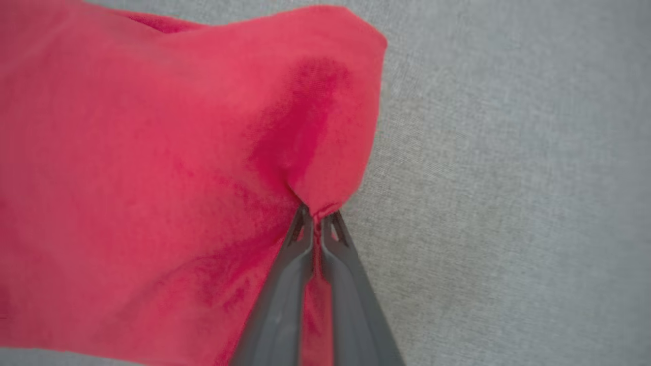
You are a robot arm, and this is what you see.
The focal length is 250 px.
1. At what distance from the camera does the surface at (583, 14) appear? (Unit: millimetres)
152
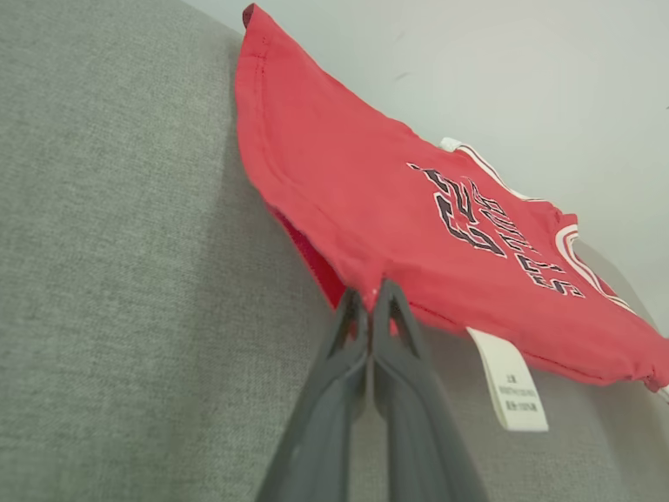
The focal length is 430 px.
2. At what distance from the camera does the surface at (572, 184) appear? (Unit: millimetres)
701
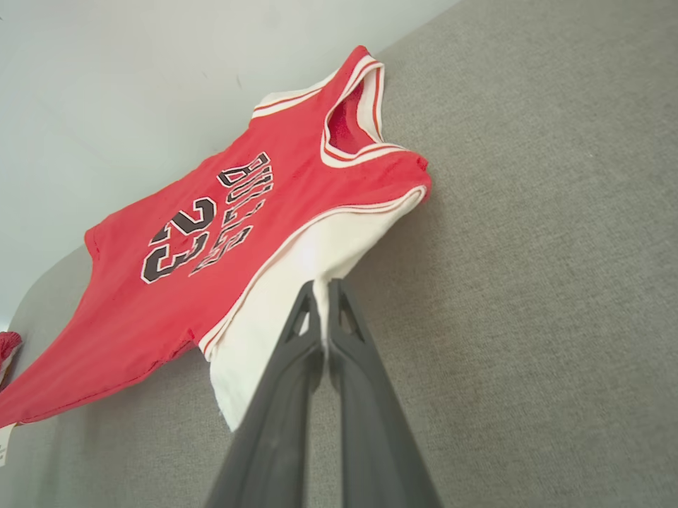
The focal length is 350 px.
3. At what distance from the camera does the surface at (383, 290) appear? (Unit: millimetres)
226
